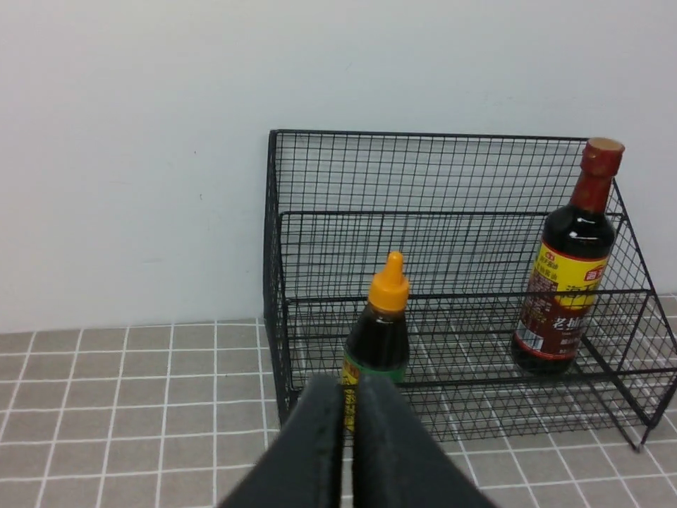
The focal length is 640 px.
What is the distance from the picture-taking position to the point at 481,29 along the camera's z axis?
59.5 cm

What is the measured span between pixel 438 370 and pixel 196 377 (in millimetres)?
261

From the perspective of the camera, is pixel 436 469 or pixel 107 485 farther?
pixel 107 485

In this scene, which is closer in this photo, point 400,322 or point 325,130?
point 400,322

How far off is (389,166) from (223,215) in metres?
0.179

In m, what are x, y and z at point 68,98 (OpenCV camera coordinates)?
(-0.233, -0.134, 0.554)

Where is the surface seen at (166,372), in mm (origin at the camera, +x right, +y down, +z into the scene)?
(-179, 123, 663)

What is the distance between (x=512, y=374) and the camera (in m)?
0.709

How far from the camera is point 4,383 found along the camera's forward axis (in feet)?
2.064

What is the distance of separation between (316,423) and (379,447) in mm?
10

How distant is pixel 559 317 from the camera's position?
61.7 centimetres

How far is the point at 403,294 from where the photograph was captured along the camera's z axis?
18.11 inches

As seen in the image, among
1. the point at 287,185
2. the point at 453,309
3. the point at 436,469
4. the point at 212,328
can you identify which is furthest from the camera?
the point at 453,309

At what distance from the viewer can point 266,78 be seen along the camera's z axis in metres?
0.575

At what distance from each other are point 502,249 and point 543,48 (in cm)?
23.8

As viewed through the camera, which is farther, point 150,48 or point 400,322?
point 150,48

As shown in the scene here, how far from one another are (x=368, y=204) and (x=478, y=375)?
0.224 metres

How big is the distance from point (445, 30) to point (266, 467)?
1.857ft

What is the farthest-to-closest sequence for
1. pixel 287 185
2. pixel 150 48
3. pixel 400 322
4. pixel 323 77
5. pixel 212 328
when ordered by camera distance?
pixel 212 328 → pixel 287 185 → pixel 323 77 → pixel 150 48 → pixel 400 322

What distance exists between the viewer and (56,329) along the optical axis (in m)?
0.698

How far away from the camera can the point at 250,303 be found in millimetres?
734

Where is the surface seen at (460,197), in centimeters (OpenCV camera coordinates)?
(13.5, -6.3, 70.3)

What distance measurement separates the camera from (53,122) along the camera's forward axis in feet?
1.853
